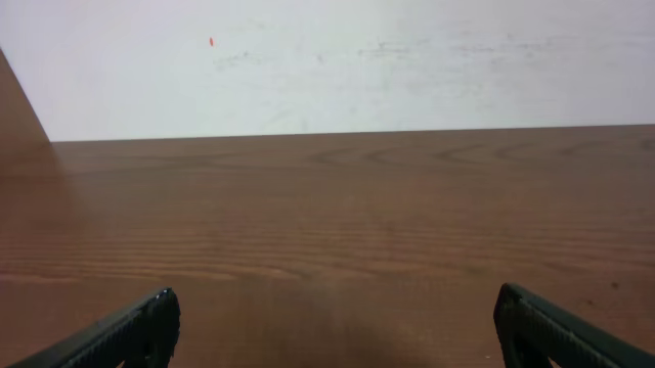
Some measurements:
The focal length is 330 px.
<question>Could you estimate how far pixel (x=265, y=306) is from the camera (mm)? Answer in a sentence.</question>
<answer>It's 296 mm away.</answer>
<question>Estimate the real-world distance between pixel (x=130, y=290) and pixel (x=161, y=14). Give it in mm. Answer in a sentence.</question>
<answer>I get 426 mm.</answer>
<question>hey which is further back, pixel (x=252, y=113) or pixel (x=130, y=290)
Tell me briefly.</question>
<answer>Pixel (x=252, y=113), I'd say.</answer>
